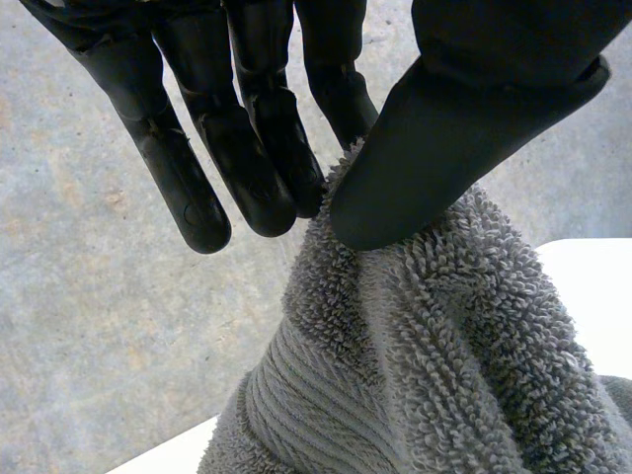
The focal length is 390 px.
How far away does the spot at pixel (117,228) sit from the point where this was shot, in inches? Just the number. 24.6
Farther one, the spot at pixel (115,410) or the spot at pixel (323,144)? spot at pixel (323,144)
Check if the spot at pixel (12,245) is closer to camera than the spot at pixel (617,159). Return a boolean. true
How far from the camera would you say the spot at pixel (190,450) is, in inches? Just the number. 23.3
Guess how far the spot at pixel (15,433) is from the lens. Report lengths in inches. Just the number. 22.7
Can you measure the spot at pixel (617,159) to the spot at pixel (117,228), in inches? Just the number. 49.3
